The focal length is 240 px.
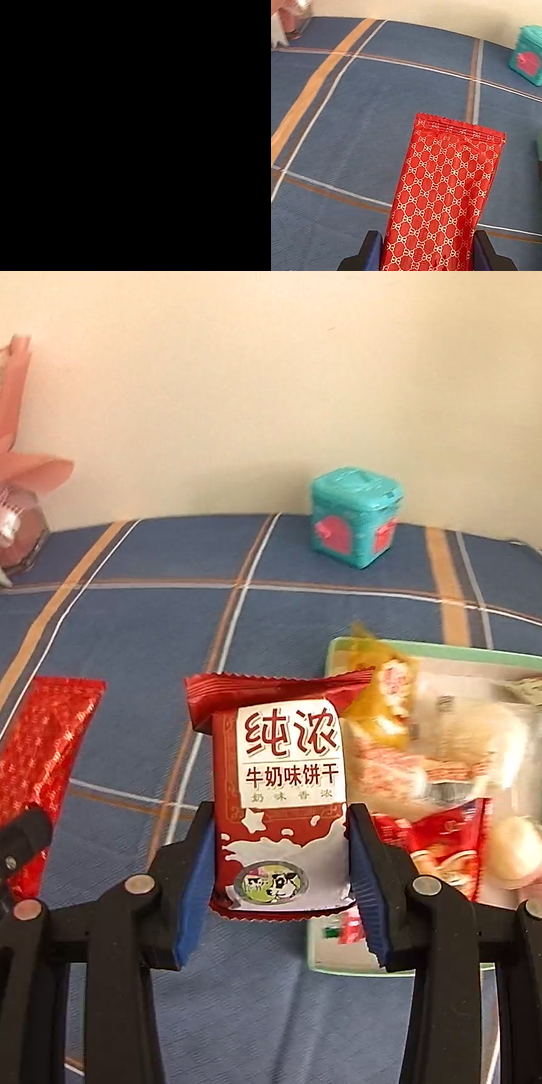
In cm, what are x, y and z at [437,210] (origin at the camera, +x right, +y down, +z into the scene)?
(1.6, 3.9, 12.0)

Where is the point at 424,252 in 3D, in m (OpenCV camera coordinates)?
(0.008, 0.057, 0.107)

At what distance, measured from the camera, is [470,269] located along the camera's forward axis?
10.2 cm

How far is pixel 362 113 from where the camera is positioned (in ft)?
1.001

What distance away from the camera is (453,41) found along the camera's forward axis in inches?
17.17

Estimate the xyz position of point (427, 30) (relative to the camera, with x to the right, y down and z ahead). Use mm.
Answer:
(39, -215, 457)

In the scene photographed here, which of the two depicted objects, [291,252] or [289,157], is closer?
[291,252]

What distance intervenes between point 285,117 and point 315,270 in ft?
0.659

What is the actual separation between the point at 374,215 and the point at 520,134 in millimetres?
219

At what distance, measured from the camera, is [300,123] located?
0.291m

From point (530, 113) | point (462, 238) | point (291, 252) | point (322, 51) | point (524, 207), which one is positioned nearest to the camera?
point (462, 238)

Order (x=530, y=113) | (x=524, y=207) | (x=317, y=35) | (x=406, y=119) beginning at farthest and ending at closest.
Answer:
(x=317, y=35)
(x=530, y=113)
(x=406, y=119)
(x=524, y=207)

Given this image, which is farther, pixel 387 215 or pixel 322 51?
pixel 322 51

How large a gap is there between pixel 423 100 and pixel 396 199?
218mm

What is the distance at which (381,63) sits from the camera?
0.371m

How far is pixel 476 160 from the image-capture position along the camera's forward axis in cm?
13.4

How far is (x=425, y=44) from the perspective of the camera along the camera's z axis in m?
0.418

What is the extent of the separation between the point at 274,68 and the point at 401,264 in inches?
15.41

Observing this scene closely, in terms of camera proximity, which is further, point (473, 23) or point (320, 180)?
point (473, 23)

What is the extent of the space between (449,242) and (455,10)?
0.452 m

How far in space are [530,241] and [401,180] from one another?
0.590 ft

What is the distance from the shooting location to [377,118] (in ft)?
0.984

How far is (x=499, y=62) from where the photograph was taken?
1.343 feet
